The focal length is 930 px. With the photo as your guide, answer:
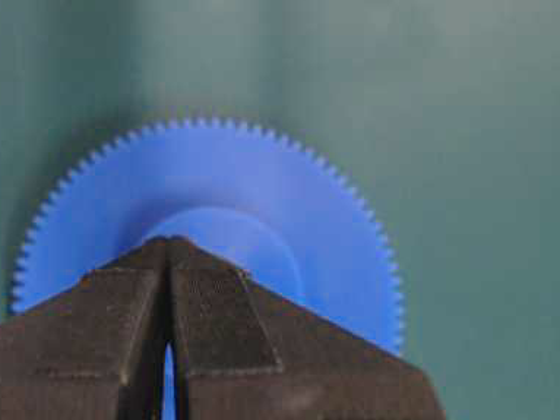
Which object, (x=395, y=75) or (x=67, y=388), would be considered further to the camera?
(x=395, y=75)

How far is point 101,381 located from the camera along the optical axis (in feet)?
0.322

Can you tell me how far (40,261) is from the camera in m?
0.300

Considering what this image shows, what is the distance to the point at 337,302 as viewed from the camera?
0.313 meters

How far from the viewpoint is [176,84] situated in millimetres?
338

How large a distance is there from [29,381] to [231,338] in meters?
0.026

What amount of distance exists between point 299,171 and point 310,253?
0.098ft

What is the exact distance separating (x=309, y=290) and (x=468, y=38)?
122 mm

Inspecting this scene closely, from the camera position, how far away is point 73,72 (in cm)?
33.5

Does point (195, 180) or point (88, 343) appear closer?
point (88, 343)

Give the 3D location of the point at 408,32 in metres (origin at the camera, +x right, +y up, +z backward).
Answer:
(0.049, 0.067, -0.360)

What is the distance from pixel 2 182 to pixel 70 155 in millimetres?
26

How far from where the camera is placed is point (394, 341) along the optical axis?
1.025 ft

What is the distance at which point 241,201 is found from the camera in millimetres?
318

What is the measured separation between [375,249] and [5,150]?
13.4 cm

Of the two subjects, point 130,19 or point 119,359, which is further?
point 130,19

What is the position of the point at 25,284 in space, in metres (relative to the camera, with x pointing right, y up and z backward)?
(-0.082, -0.024, -0.296)

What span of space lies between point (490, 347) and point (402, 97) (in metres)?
0.096

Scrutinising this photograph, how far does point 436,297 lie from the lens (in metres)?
0.328

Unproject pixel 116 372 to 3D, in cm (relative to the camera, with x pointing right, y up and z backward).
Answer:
(-1.8, -1.8, -10.0)

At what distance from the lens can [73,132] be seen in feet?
1.075
